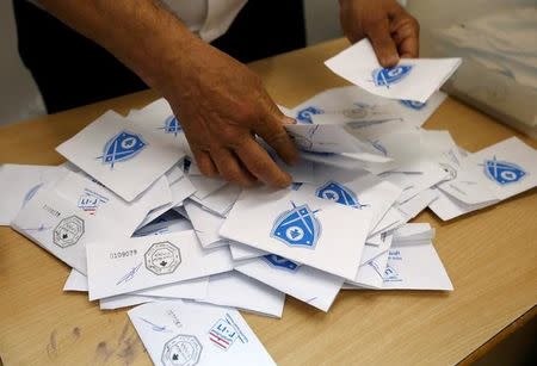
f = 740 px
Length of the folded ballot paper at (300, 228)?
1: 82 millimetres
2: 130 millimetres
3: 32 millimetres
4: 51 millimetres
2

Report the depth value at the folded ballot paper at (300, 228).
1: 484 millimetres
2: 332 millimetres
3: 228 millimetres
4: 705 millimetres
4

